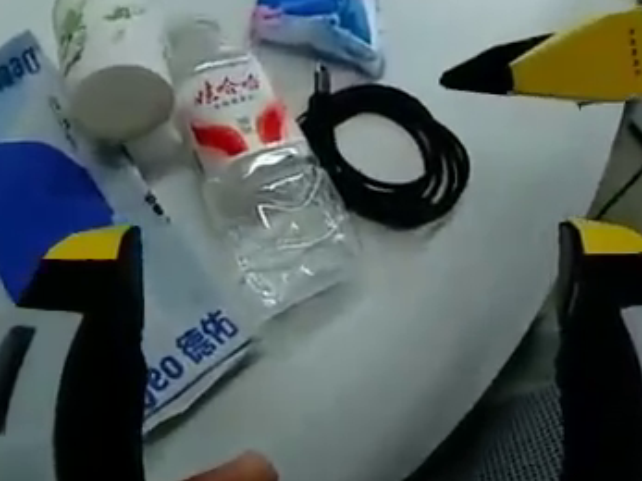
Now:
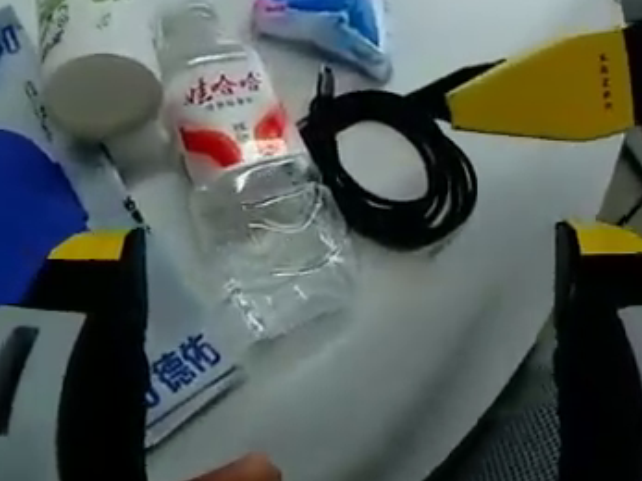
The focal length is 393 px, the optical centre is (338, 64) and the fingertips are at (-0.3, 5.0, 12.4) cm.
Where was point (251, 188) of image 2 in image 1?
[257, 174]
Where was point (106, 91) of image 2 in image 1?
[124, 99]
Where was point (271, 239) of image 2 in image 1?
[278, 220]
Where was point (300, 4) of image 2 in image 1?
[295, 10]
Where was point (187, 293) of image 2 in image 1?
[205, 274]
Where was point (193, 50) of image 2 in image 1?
[199, 58]
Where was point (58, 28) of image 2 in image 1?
[78, 47]
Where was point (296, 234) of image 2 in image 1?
[300, 212]
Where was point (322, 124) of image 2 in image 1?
[321, 118]
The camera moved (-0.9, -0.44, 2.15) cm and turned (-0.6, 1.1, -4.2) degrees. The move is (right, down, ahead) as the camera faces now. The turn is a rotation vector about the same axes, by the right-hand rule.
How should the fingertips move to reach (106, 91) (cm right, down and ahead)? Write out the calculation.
Same point in image 1: (124, 99)
Lens distortion: too large to triangulate
Estimated depth ≈ 13.8 cm
Right of the camera ≈ -9.4 cm
Down from the camera ≈ 1.1 cm
Offset = (right, down, depth) - fingertips = (-9.4, 1.1, 13.8) - (-0.3, 5.0, 12.4) = (-9.1, -3.9, 1.4) cm
Between the fingers? no
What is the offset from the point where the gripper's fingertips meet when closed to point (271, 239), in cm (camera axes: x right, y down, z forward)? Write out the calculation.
Same point in image 1: (278, 220)
Lens distortion: too large to triangulate
Estimated depth ≈ 15.2 cm
Right of the camera ≈ -2.9 cm
Down from the camera ≈ 7.4 cm
Offset = (right, down, depth) - fingertips = (-2.9, 7.4, 15.2) - (-0.3, 5.0, 12.4) = (-2.6, 2.4, 2.8) cm
Between the fingers? no
